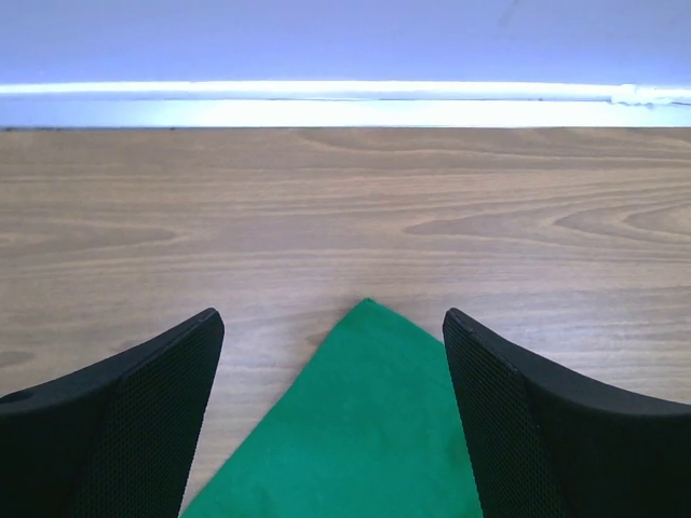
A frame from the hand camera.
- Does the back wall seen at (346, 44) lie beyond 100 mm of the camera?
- yes
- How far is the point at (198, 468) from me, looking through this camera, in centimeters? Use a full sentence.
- From where the picture was taken, the point at (198, 468) is about 24.8 cm away.
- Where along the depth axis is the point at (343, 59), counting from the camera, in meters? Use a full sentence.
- In camera coordinates, the point at (343, 59) has a depth of 0.258 m.
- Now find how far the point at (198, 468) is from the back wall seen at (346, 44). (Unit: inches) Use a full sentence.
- The direct distance between the back wall seen at (346, 44) and the point at (198, 468) works out to 10.4 in.
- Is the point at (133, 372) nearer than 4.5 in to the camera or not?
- yes
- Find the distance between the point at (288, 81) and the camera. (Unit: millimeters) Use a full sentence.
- The point at (288, 81) has a depth from the camera of 275 mm.
